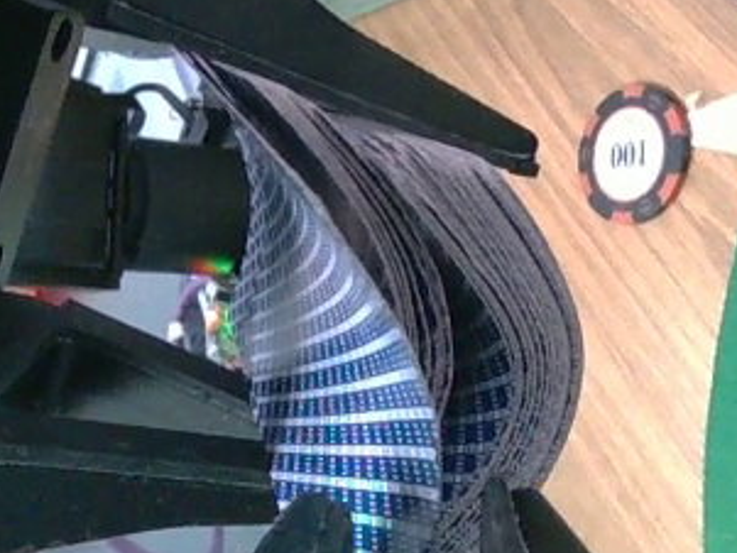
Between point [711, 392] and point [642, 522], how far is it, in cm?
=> 4.4 cm
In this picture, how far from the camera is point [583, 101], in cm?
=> 28.7 cm
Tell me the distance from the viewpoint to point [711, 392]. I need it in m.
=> 0.242 m
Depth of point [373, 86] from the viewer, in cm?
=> 11.8 cm
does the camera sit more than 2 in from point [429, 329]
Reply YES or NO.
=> YES
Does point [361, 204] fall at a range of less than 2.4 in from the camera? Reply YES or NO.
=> NO
